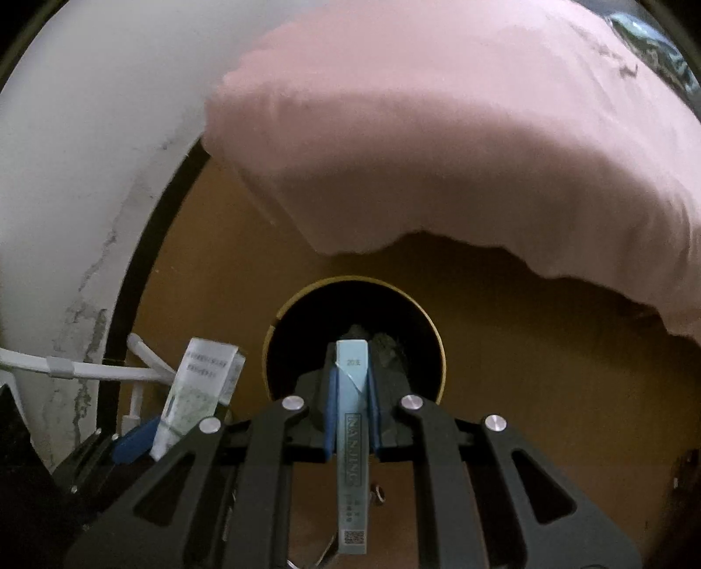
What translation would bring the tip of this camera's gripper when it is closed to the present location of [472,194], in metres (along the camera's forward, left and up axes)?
(0.089, -0.110, 0.121)

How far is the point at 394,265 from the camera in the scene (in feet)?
1.656

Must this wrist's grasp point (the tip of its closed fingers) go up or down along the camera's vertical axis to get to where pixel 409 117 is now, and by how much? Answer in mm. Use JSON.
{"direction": "up", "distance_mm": 174}

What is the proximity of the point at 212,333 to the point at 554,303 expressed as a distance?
2.483 feet

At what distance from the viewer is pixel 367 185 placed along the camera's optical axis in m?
0.252

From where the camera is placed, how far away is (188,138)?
2.326ft

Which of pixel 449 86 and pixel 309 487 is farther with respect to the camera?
pixel 309 487

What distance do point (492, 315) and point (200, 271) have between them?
0.709m

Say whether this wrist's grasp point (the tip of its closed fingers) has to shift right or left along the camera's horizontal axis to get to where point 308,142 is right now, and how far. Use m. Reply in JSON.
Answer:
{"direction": "left", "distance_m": 0.042}

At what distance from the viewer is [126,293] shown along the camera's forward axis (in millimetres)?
646

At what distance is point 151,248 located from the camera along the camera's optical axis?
708 mm

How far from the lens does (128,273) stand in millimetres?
641

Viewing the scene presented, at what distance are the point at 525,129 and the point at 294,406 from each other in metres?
0.234

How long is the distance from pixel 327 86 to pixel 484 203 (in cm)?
18.5

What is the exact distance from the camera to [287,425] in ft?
0.229

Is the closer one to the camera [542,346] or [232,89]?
[232,89]

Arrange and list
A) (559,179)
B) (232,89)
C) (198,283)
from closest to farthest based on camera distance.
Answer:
(559,179), (232,89), (198,283)

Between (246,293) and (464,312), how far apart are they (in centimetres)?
47.3

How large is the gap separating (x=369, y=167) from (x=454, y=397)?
389mm

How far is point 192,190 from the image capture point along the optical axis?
30.51 inches

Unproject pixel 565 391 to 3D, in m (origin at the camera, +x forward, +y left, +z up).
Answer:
(0.354, -0.398, -0.193)

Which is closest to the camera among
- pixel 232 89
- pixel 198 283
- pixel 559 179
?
pixel 559 179

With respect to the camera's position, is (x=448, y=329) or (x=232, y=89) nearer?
(x=232, y=89)

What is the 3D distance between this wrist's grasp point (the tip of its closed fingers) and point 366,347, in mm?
24

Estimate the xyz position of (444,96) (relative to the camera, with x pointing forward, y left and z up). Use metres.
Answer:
(0.166, -0.075, 0.153)

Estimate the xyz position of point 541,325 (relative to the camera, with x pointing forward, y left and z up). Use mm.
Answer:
(404, -352, -70)

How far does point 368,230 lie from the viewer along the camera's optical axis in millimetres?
322
